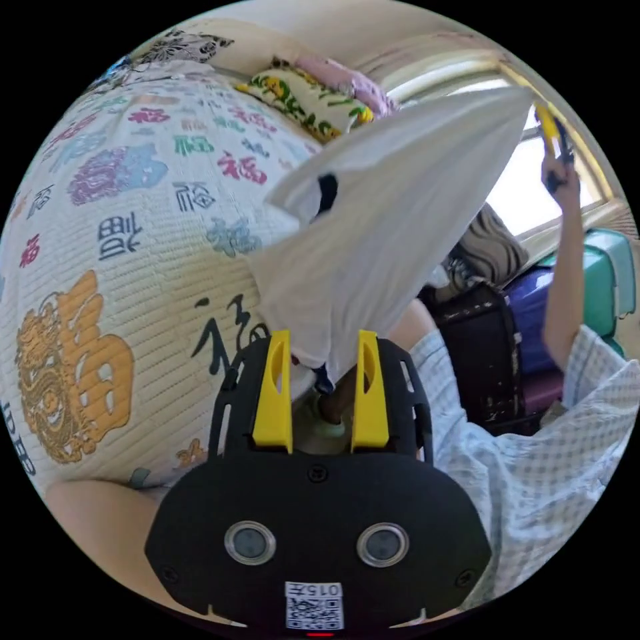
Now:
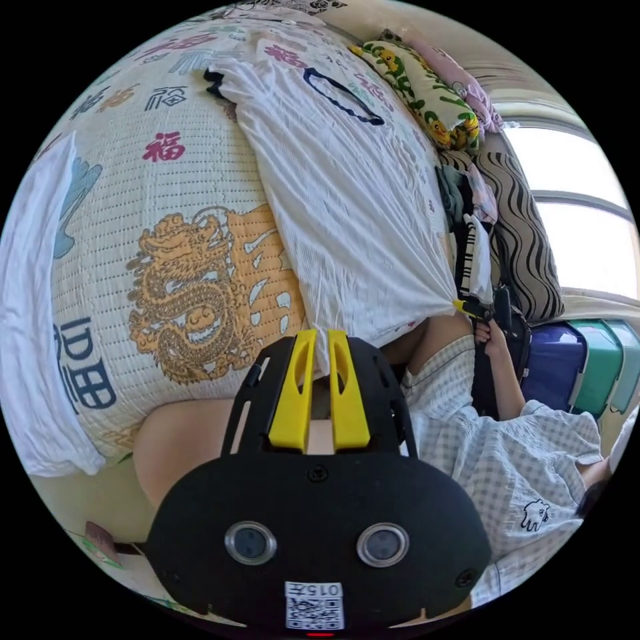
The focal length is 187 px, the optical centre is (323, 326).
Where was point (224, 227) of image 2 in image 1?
[56, 311]
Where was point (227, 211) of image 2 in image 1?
[57, 294]
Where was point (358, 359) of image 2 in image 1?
on the gripper
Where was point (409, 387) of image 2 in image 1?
hidden
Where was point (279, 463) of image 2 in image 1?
on the gripper
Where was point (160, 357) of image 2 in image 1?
moved
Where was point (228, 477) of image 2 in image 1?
on the gripper
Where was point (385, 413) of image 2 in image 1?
on the gripper
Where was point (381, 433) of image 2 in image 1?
on the gripper
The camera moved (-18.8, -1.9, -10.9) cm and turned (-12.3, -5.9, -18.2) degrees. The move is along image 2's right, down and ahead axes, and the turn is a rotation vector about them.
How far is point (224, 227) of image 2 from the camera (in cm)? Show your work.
Same point in image 1: (56, 311)
Lens distortion: too large to triangulate
Depth ~ 19.6 cm
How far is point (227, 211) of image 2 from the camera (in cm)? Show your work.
Same point in image 1: (57, 294)
Lens distortion: too large to triangulate
Depth ~ 19.4 cm
